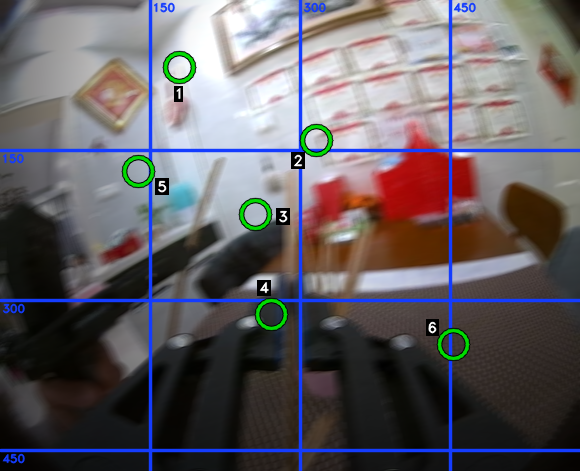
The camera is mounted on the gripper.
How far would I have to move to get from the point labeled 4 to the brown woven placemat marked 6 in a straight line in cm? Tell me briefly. They're about 34.5 cm apart.
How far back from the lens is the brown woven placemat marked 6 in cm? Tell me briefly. Maybe 24.4 cm.
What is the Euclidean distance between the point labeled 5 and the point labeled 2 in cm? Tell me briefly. About 123.9 cm, straight-line.
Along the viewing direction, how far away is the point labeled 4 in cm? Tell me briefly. That's 8.4 cm.
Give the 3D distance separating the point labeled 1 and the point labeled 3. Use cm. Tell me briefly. Roughly 128.8 cm in a straight line.
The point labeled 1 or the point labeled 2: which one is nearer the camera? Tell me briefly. The point labeled 2, by the look of it.
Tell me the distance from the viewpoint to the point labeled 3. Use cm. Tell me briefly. Roughly 137.3 cm from the viewpoint.
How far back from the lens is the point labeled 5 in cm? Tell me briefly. That's 129.3 cm.
